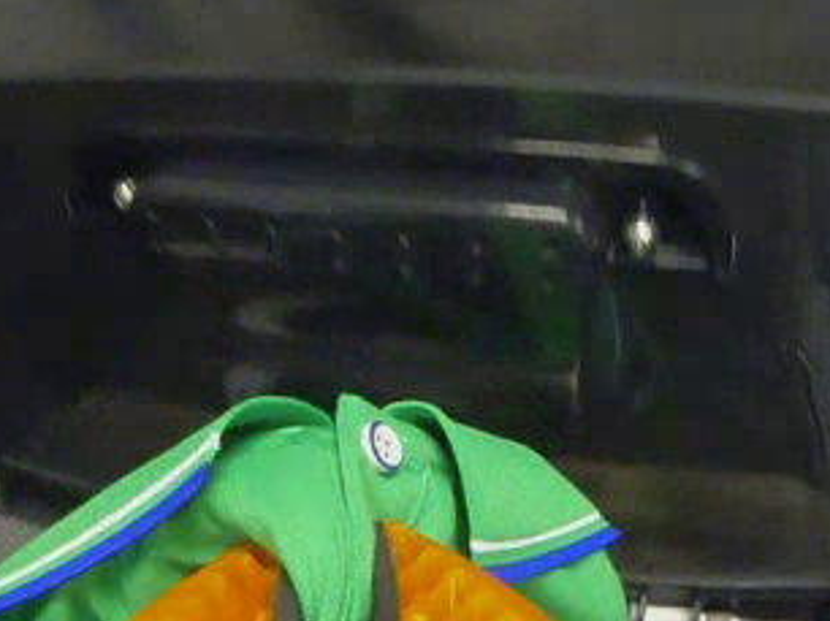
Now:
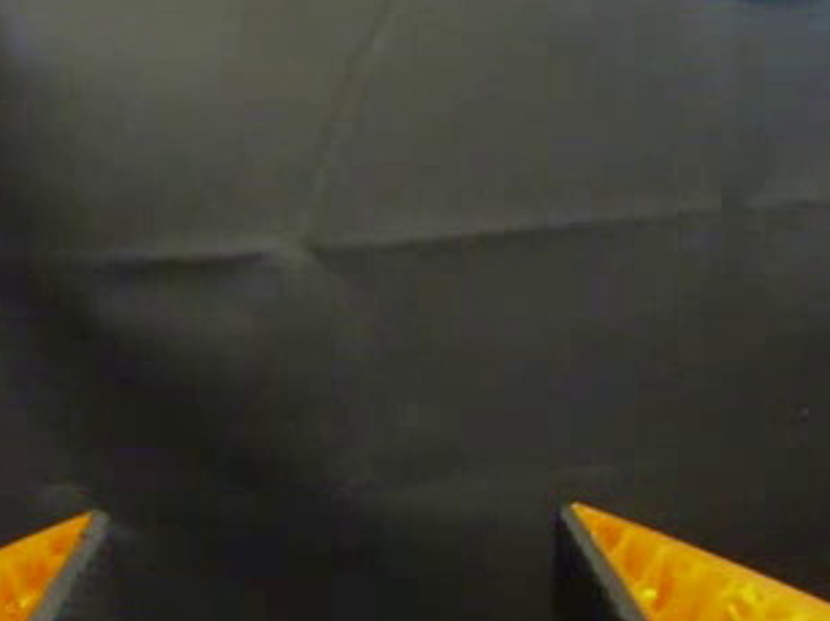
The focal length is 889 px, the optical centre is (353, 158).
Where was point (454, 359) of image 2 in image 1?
[694, 72]
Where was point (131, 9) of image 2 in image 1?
out of view
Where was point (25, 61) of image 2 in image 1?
out of view
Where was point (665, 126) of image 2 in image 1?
out of view
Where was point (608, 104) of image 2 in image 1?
out of view
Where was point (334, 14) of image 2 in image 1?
out of view
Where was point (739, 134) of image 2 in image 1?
out of view
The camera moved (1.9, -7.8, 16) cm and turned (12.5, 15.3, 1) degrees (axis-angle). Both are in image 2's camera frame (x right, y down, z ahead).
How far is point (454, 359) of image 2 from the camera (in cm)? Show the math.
Match in image 1: (694, 72)
Lens distortion: too large to triangulate
Depth by eye ≈ 55.9 cm
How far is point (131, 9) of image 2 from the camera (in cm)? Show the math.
Match in image 1: out of view, so can't triangulate
Depth by eye ≈ 52.0 cm
